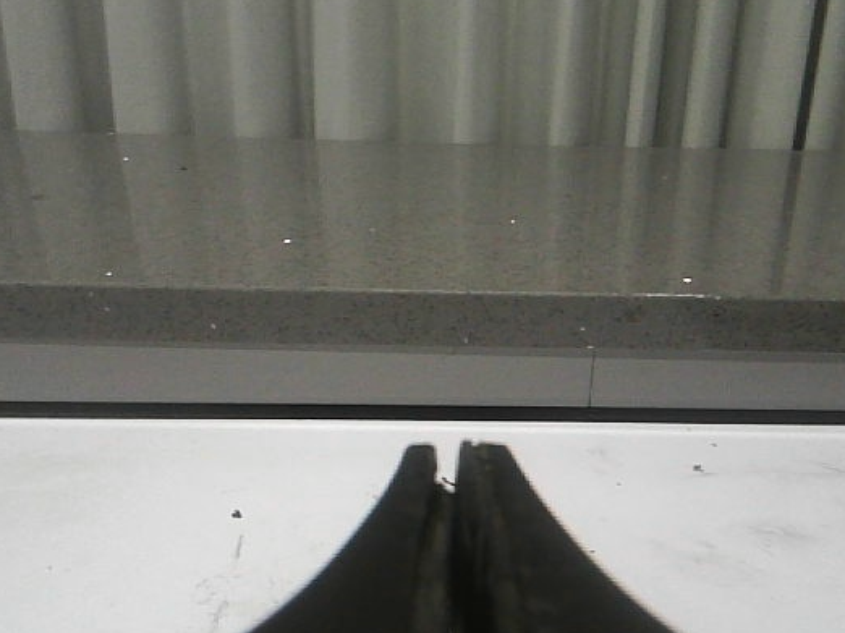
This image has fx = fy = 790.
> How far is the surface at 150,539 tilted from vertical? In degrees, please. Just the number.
90
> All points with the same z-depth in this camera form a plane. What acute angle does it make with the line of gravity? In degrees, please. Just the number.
21
